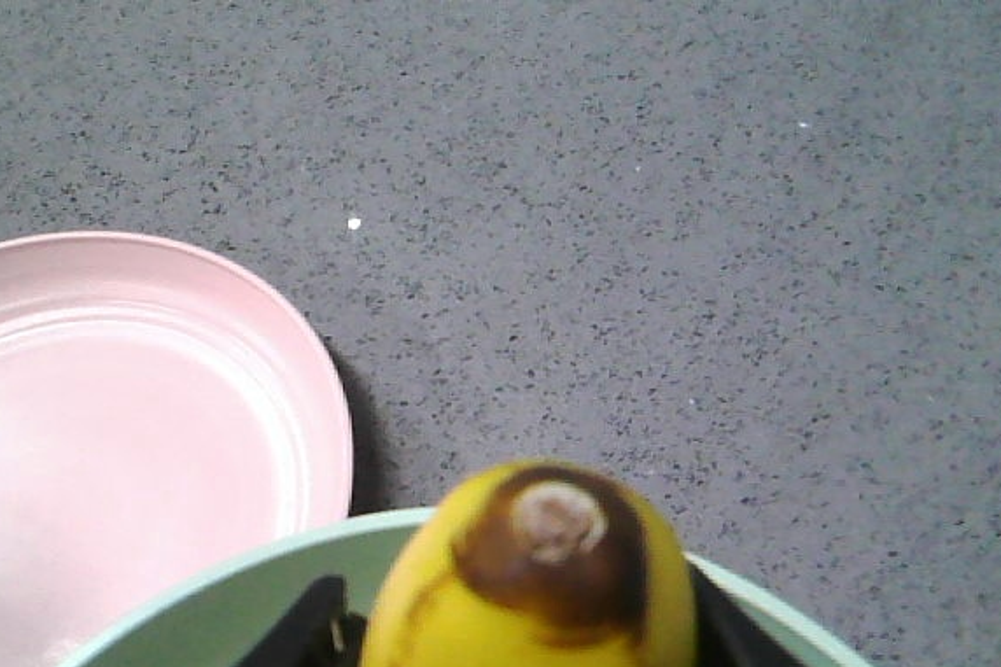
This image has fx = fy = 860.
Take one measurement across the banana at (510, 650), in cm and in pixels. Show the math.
Real span ≈ 3.4 cm
Opposite edges: (363, 650), (695, 650)
Span in pixels = 695 − 363 = 332 px
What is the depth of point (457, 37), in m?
0.400
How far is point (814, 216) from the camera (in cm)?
33.9
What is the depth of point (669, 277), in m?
0.324
